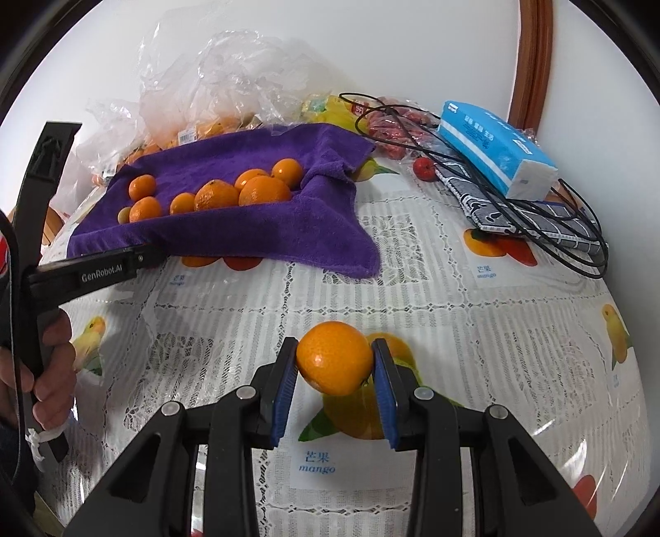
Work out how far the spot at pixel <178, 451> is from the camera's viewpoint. It's roughly 0.049 m from the lens.
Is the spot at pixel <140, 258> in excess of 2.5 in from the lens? Yes
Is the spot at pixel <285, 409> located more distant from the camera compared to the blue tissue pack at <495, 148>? No
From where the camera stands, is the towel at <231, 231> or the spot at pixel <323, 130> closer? That would be the towel at <231, 231>.
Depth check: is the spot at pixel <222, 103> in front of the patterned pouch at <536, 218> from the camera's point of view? No
